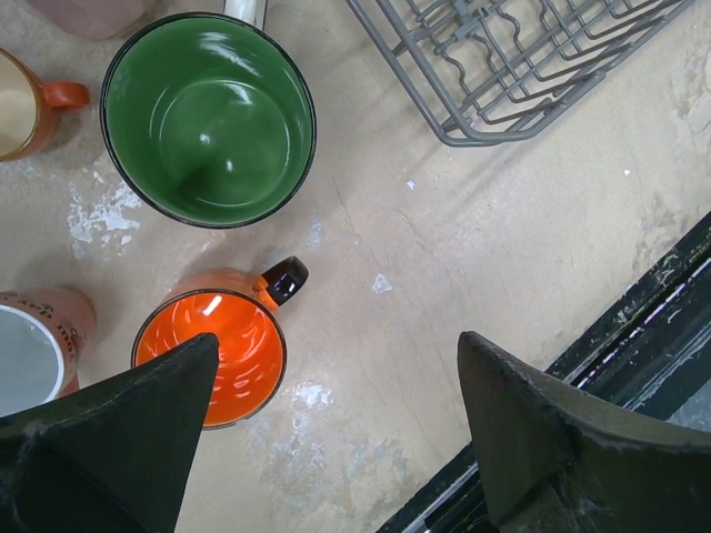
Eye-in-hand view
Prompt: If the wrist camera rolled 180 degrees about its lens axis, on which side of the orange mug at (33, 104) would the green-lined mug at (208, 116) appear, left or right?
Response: left

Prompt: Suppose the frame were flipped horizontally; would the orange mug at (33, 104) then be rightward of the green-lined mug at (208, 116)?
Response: yes

